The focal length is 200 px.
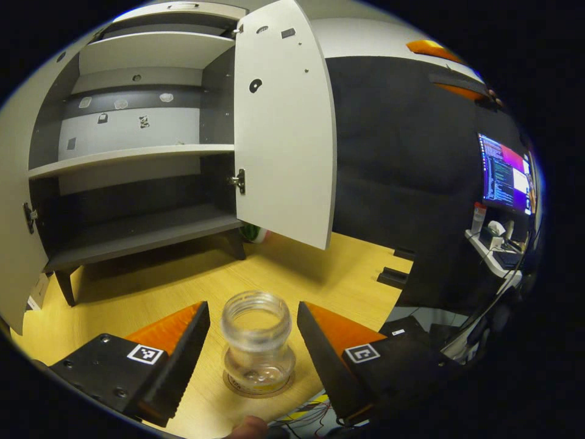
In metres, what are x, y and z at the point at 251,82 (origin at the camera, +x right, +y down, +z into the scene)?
(-0.065, -0.332, 0.312)

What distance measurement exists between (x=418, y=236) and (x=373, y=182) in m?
0.511

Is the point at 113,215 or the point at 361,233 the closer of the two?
the point at 113,215

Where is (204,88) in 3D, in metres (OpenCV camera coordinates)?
(-0.267, -0.521, 0.473)

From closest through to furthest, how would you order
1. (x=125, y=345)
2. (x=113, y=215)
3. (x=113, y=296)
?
(x=125, y=345)
(x=113, y=296)
(x=113, y=215)

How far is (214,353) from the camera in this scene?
206 millimetres

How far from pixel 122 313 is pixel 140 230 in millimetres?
211

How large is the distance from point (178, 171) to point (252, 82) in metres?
0.371

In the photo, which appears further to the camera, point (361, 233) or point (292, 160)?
point (361, 233)

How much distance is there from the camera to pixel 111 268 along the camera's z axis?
1.122 ft

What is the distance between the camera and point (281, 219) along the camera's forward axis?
34.4cm

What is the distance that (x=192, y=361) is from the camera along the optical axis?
2.90 inches

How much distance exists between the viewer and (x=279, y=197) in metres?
0.338

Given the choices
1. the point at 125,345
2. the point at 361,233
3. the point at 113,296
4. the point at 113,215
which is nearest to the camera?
the point at 125,345

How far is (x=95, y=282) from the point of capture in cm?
27.0

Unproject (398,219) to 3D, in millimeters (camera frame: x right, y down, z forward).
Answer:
(715, -5, 1161)

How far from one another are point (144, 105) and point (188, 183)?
1.145ft

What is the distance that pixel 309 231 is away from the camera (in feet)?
1.014

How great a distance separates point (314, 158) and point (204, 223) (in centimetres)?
28.6

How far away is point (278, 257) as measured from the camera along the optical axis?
0.524m

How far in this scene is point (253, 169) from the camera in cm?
36.9

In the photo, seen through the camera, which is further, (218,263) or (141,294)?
(218,263)

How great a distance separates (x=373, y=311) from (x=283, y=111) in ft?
1.462
